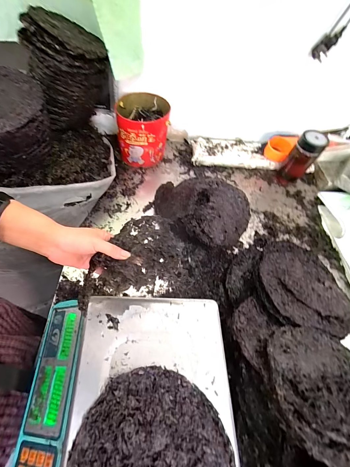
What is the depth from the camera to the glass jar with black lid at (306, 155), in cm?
77.6
